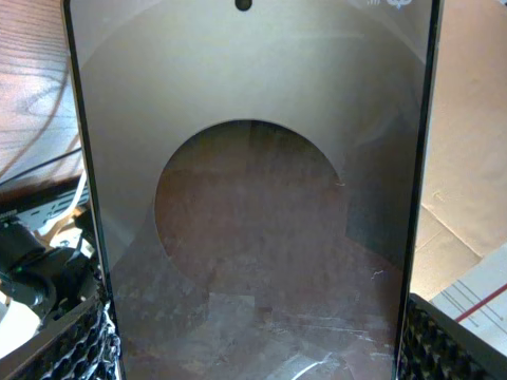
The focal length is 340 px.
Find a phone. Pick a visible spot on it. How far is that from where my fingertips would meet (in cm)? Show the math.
Where the fingertips would meet: at (261, 311), depth ≈ 9.5 cm
Phone: at (255, 98), depth ≈ 7.7 cm
Forward = object depth - fingertip depth = 7.7 - 9.5 = -1.8 cm
Right of the fingertips ≈ -0.1 cm
Down from the fingertips ≈ -5.4 cm
Distance = sqrt(forward^2 + right^2 + down^2) = sqrt((-1.8)^2 + (-0.1)^2 + (-5.4)^2) = 5.7 cm
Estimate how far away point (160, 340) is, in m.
0.095
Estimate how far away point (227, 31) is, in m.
0.072
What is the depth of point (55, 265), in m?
0.442
